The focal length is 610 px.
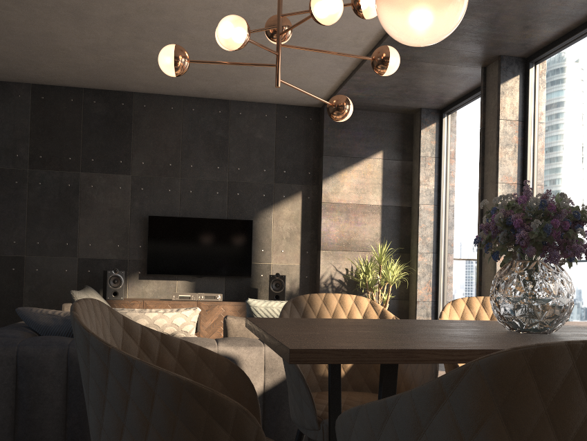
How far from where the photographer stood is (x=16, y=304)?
7.13m

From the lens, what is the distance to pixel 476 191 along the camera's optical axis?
22.2 feet

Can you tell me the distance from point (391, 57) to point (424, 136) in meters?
3.83

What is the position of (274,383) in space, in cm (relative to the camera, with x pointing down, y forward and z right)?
(73, 272, -8)

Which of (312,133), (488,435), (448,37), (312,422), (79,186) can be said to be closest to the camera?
(488,435)

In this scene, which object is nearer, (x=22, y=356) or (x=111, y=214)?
(x=22, y=356)

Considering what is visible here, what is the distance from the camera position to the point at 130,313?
2831mm

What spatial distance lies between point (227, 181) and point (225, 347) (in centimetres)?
513

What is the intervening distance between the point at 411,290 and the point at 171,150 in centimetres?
348

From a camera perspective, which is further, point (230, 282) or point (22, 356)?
point (230, 282)

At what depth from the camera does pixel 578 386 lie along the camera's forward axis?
768 millimetres

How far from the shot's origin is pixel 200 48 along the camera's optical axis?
607 cm

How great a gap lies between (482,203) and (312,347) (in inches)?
29.7

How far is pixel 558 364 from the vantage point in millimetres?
763

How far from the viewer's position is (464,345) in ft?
4.16

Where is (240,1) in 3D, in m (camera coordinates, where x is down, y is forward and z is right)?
(-1.73, 5.00, -0.42)

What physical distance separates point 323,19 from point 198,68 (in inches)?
136

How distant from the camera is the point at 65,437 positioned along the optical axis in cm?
255

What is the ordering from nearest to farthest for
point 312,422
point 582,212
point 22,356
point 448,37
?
point 582,212, point 312,422, point 22,356, point 448,37

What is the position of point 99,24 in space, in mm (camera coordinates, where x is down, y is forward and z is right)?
(-1722, 5559, -1710)

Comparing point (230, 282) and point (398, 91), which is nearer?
point (398, 91)

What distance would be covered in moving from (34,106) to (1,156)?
712 millimetres

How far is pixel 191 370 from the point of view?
171 centimetres
